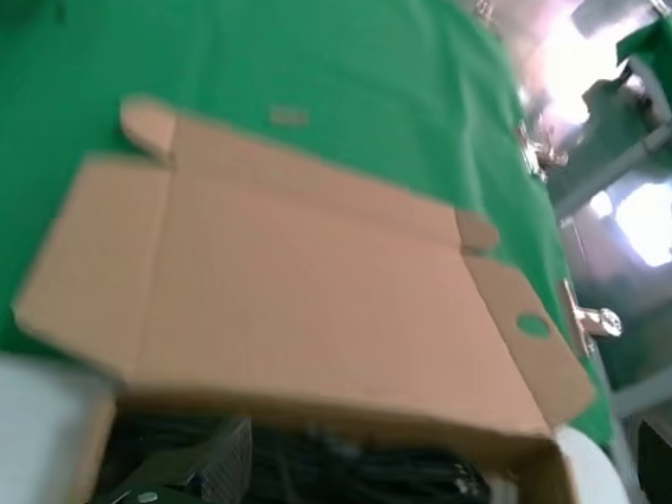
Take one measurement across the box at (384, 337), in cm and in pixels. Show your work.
True span ≈ 31.9 cm
Opposite edges: (55, 222), (583, 407)
Span in the image = √((583 − 55)² + (407 − 222)²) = 559 px
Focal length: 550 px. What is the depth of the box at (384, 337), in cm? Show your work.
Distance = focal length × true span ÷ span in the image = 550 × 31.9 ÷ 559 = 31.4 cm
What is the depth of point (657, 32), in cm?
160.4
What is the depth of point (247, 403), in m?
0.24
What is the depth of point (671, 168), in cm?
280.6
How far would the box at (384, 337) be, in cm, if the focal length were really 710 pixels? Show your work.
Distance = focal length × true span ÷ span in the image = 710 × 31.9 ÷ 559 = 40.5 cm
